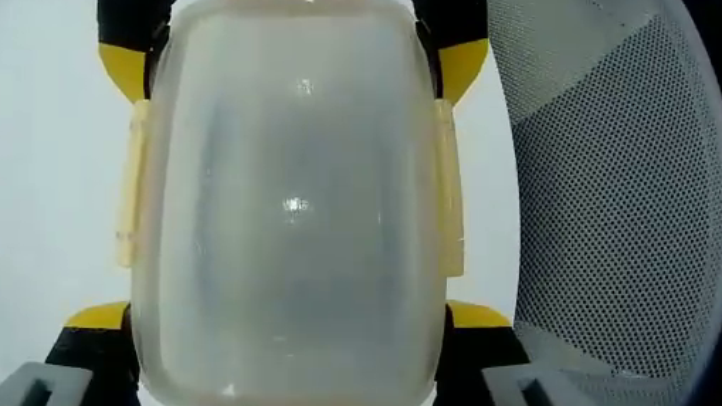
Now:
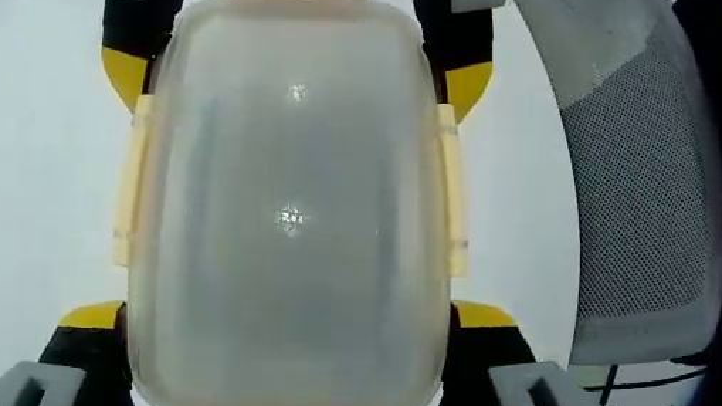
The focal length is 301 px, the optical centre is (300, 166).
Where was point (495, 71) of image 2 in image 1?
hidden
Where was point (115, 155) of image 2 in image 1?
[43, 164]
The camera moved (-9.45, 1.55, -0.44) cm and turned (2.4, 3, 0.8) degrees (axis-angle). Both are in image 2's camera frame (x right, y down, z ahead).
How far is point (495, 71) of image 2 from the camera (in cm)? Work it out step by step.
In image 1: hidden, so can't triangulate
Estimated depth ≈ 19.4 cm
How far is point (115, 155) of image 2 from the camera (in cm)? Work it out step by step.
In image 1: (43, 164)
Lens distortion: too large to triangulate
Estimated depth ≈ 16.7 cm
